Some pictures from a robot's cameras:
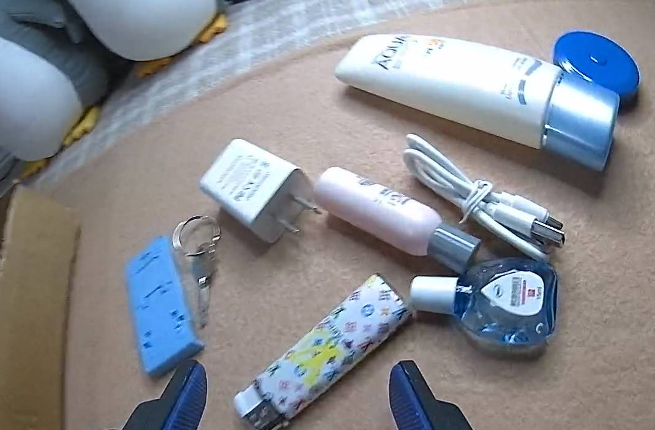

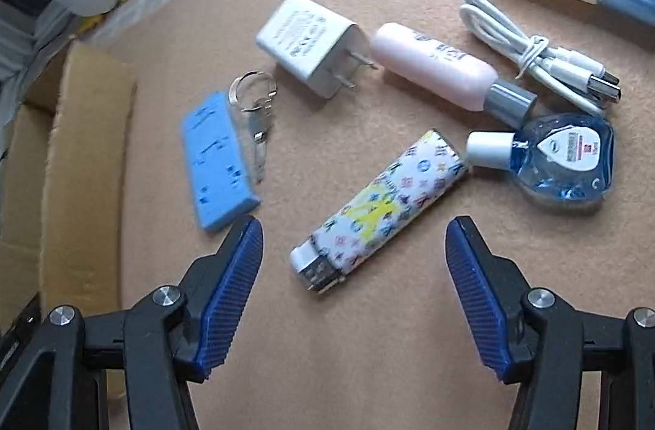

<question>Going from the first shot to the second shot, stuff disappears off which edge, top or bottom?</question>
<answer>top</answer>
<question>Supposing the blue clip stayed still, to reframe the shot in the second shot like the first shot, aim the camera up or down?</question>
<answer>up</answer>
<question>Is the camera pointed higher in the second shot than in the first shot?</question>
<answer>no</answer>
